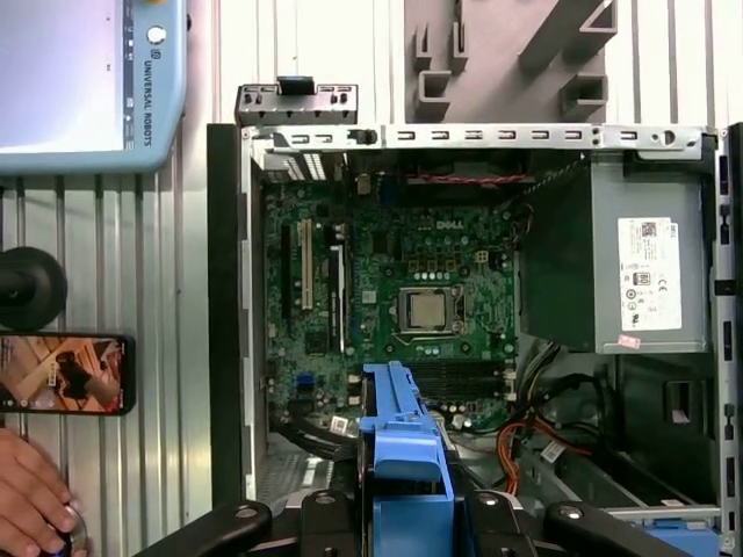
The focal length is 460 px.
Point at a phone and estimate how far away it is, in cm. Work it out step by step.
Pixel: (52, 371)
Endpoints: (67, 332), (67, 413)
Apparent size = 413 − 332 = 81 px
Actual size ≈ 8.0 cm
Distance = focal length × actual size / apparent size = 460 × 8.0 / 81 = 45.4 cm
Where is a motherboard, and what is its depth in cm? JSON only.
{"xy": [383, 275], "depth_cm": 44.8}
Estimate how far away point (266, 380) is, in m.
0.437
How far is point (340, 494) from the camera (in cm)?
11.1
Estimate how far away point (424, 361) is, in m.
0.445
